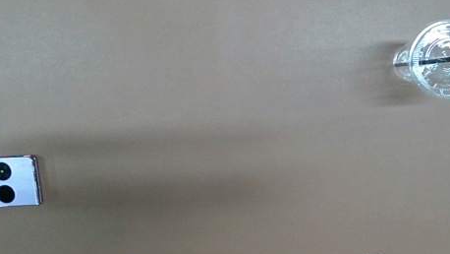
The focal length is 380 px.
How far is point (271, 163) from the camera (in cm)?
64.0
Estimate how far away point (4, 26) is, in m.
0.623
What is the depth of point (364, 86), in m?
0.618
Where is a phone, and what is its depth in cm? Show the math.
Location: (16, 184)
Edge pixels: (12, 156), (18, 205)
Size in pixels = √((18 - 12)² + (205 - 156)²) = 49 px
Physical size ≈ 8.5 cm
Distance from the camera = focal length · physical size / size in pixels = 380 · 8.5 / 49 = 65.9 cm
